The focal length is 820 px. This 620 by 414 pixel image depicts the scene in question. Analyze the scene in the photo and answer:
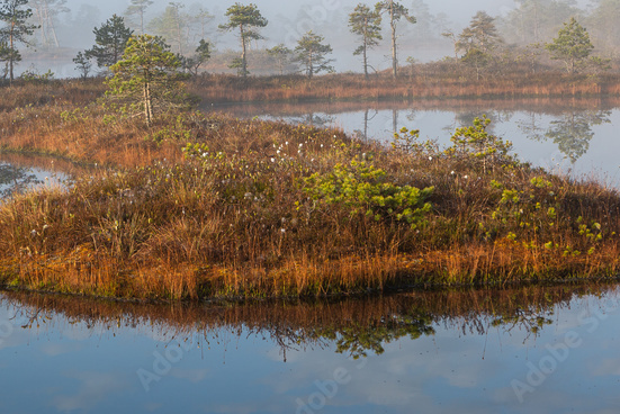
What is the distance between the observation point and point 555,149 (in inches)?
1309

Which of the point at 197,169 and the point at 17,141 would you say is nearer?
the point at 197,169

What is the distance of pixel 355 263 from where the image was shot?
14063 mm

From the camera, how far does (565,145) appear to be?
3410 centimetres

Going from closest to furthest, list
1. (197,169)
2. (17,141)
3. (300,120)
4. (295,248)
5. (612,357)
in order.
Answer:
(612,357), (295,248), (197,169), (17,141), (300,120)

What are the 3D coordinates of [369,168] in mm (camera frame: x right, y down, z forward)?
(1137, -752, 15756)

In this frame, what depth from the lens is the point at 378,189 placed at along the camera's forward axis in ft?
50.5

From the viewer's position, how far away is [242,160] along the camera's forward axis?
18614mm

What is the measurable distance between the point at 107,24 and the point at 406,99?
2429 centimetres

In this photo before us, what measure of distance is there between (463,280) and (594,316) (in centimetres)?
230

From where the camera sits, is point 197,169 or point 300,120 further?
point 300,120

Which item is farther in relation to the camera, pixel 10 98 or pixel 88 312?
pixel 10 98

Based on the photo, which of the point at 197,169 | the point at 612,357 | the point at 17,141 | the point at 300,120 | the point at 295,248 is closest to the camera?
the point at 612,357

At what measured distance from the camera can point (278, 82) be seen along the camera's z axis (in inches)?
2744

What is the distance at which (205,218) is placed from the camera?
49.8 feet

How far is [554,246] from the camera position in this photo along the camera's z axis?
15.2m

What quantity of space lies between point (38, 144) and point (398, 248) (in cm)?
2342

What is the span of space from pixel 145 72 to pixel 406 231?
1806 centimetres

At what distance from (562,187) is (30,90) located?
44.0 metres

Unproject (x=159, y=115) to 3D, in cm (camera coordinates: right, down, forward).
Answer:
(-592, -360, 3160)

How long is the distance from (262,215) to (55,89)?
4484 cm

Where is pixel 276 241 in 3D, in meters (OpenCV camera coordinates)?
(-0.61, 0.61, 14.60)

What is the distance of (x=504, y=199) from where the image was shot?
15.9 metres
